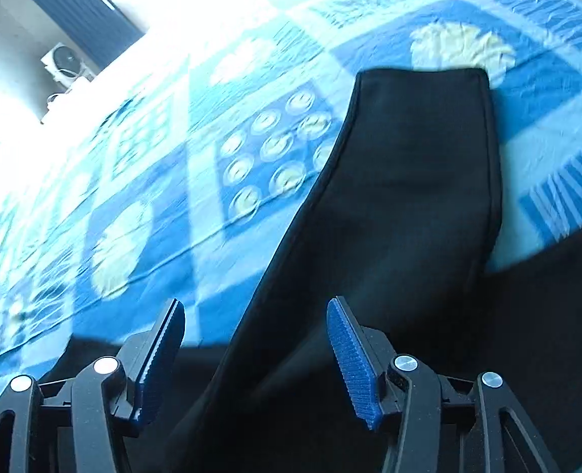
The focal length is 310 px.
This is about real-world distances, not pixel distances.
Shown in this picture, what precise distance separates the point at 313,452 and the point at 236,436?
52 millimetres

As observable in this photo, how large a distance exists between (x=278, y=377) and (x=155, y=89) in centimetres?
64.5

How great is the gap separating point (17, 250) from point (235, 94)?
2.482ft

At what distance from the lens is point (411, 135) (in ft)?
0.72

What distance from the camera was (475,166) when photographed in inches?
7.39

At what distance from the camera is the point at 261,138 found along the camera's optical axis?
0.32 m

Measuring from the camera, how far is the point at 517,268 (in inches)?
6.15

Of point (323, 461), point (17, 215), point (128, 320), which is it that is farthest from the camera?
point (17, 215)

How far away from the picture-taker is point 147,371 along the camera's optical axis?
74mm

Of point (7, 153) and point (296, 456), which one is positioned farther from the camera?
point (7, 153)

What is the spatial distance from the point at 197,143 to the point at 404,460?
39.7 centimetres

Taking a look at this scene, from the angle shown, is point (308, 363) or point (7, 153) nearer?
point (308, 363)

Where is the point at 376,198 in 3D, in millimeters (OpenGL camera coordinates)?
(60, 26, -211)

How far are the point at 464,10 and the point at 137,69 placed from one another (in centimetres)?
89.6

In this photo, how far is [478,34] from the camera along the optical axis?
0.25 m

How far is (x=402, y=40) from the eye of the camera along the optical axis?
0.977ft

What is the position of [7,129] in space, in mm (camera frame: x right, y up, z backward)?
(-1556, 594, -1097)

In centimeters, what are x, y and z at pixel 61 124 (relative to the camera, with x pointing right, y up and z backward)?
(-103.1, 50.9, -105.3)

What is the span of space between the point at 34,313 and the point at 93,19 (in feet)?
9.13

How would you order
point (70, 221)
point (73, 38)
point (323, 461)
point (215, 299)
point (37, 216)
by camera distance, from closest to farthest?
point (323, 461), point (215, 299), point (70, 221), point (37, 216), point (73, 38)

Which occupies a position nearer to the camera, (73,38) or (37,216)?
(37,216)

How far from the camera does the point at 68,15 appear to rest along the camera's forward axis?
1652 millimetres

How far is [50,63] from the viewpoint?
1.63 metres
